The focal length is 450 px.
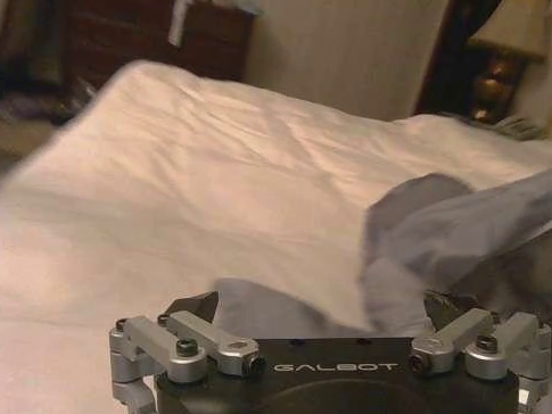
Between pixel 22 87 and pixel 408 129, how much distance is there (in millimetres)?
2927

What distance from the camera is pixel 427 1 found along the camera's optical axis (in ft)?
11.780

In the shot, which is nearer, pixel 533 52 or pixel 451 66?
pixel 533 52

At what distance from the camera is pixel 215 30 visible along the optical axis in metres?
2.972

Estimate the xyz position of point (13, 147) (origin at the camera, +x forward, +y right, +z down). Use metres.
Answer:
(2.331, -1.338, -0.306)

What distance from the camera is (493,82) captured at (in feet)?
8.227

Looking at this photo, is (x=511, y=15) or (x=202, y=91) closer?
(x=202, y=91)

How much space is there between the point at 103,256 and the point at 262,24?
334.1 centimetres

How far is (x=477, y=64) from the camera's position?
3485 mm

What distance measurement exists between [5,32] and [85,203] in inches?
102.04

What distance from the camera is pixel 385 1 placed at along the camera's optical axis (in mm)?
3541

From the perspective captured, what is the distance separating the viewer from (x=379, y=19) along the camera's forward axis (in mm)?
3597

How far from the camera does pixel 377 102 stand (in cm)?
389.2

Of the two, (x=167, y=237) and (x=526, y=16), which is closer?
(x=167, y=237)

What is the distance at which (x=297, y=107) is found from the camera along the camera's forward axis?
5.194 ft

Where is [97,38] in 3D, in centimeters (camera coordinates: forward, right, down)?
(289.2, -114.4, -108.6)

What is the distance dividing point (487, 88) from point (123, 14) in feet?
7.504

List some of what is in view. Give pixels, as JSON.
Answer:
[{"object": "shirt", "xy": [501, 237]}]
